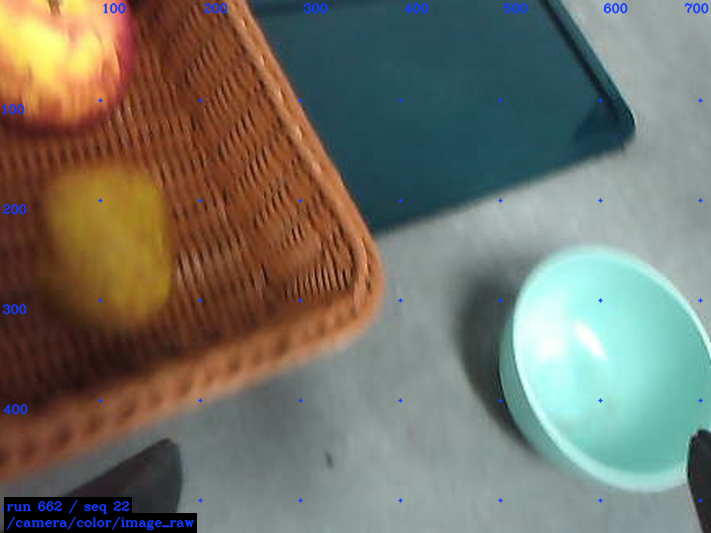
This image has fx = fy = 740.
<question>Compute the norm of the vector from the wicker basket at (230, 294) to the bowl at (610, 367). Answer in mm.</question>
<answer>218</answer>
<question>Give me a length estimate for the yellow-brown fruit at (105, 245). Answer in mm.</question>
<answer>68</answer>
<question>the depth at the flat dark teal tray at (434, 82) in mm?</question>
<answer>471</answer>
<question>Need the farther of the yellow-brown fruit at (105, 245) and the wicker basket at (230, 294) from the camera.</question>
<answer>wicker basket</answer>
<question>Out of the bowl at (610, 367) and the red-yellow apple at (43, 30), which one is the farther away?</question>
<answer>bowl</answer>
